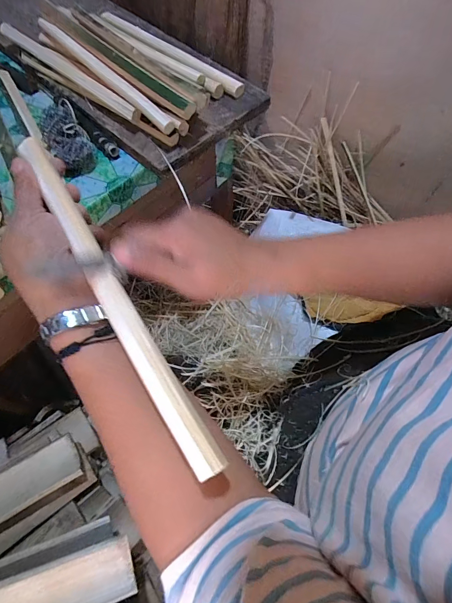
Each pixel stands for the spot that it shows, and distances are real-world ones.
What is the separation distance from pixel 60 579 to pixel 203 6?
0.890m

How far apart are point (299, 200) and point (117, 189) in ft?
1.622

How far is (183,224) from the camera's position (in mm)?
253

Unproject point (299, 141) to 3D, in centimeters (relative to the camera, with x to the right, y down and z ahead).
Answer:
(15.9, -34.7, 72.2)

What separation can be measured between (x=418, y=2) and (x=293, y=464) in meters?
0.698

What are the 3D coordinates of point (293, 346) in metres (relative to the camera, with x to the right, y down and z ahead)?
(0.110, 0.073, 0.545)

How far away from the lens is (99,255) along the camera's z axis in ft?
0.814

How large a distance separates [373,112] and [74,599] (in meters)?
0.903

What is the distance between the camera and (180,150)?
1.426ft

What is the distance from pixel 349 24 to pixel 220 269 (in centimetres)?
62.3

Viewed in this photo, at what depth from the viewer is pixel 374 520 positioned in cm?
17.9

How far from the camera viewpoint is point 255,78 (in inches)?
27.90

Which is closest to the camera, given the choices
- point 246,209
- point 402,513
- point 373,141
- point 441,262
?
point 402,513

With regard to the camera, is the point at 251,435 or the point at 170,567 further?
the point at 251,435

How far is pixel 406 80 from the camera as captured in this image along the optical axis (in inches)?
24.45

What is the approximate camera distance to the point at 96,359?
232 mm

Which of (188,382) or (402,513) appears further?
(188,382)

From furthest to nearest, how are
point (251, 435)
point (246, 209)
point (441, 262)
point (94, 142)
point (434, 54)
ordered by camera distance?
1. point (246, 209)
2. point (434, 54)
3. point (94, 142)
4. point (251, 435)
5. point (441, 262)

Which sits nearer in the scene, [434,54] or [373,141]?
[434,54]

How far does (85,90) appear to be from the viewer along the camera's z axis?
0.477 m

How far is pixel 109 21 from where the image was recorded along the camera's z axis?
1.818ft

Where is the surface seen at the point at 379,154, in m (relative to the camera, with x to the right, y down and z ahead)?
(0.333, -0.318, 0.722)

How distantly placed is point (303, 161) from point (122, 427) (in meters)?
0.710
